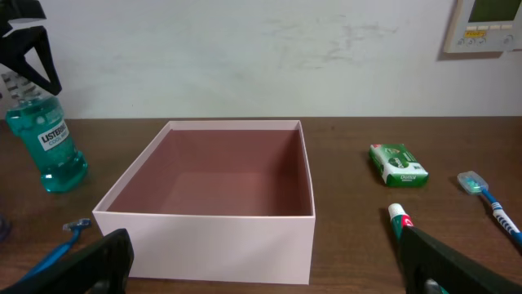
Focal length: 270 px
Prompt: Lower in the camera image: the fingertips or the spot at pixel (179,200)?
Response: The fingertips are lower in the camera image.

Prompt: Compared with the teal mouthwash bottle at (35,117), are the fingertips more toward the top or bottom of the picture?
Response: The fingertips are nearer the bottom of the picture than the teal mouthwash bottle at (35,117).

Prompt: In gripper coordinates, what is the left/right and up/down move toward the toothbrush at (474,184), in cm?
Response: It's 30.0 cm right and 12.9 cm down in the gripper's frame.

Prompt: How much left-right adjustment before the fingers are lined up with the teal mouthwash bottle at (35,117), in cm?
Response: Estimate: 30.5 cm left.

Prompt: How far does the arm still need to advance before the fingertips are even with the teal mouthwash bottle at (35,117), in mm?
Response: Roughly 266 mm ahead of the tips.

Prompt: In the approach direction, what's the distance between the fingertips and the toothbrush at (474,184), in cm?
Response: Around 24.1 cm forward.

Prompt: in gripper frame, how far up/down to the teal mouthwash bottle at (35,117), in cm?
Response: It's 4.1 cm down.

